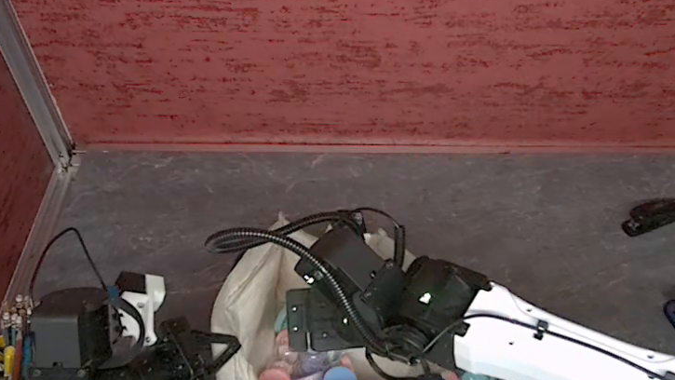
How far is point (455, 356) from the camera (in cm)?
55.0
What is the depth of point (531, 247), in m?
1.098
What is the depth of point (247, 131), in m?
1.245
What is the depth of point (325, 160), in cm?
122.0
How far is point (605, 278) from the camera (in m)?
1.061
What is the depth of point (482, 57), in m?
1.103
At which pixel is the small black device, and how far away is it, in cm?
(646, 216), 110.0 cm
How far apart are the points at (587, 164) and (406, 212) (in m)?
0.353
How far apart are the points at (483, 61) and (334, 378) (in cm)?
58.0
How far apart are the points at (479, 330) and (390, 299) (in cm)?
10.3
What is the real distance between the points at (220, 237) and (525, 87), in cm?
74.6
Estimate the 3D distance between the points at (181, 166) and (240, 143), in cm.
12.0
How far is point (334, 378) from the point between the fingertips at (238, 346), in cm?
15.1
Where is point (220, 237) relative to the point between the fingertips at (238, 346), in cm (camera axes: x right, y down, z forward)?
1.5, -12.9, -17.8
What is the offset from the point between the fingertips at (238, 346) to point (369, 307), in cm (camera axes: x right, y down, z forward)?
14.2, -6.7, -16.4
